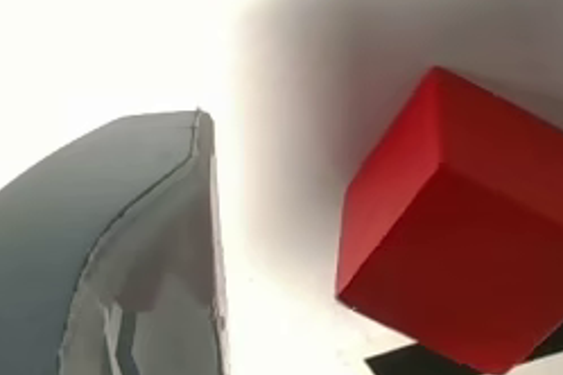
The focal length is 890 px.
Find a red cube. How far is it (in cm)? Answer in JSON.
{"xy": [482, 233], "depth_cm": 16.4}
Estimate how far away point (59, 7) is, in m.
0.199
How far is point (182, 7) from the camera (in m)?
0.193
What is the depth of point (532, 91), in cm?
18.8
